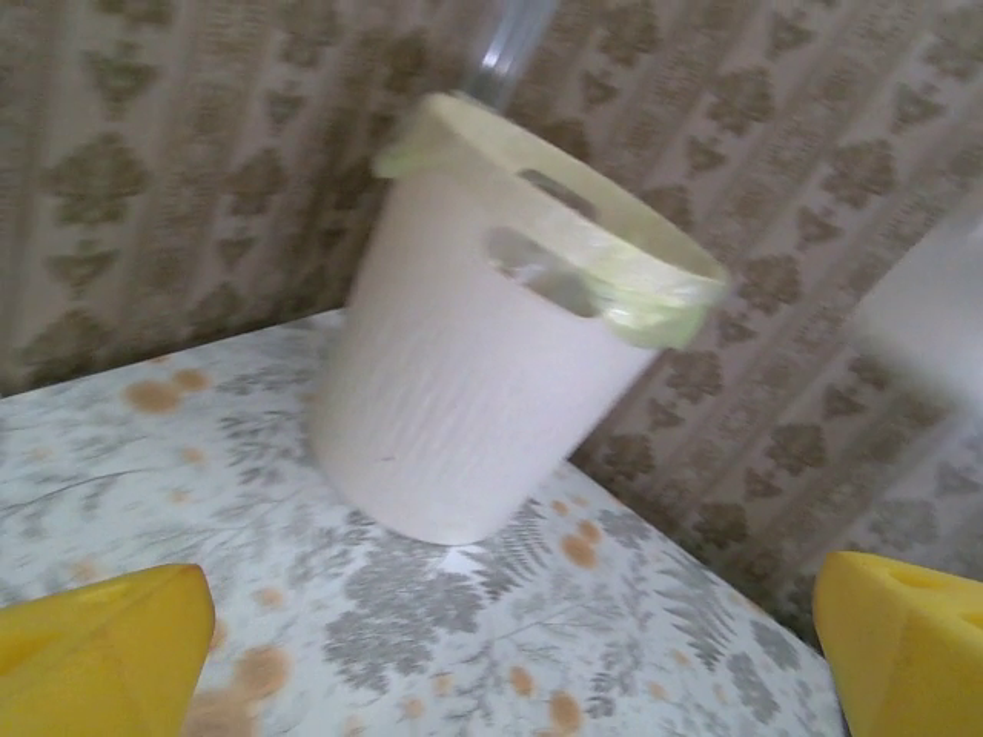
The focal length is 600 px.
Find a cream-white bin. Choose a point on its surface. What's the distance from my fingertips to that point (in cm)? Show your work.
Where the fingertips would meet: at (508, 588), depth ≈ 9.4 cm
Cream-white bin: at (463, 384), depth ≈ 41.1 cm
Ahead = object depth - fingertip depth = 41.1 - 9.4 = 31.7 cm
Right of the fingertips ≈ -2.5 cm
Down from the fingertips ≈ -2.4 cm
Distance = √(ahead² + right² + down²) = √(31.7² + (-2.5)² + (-2.4)²) = 31.9 cm
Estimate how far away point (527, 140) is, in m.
0.55
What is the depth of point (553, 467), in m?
0.51
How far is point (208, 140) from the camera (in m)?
0.44
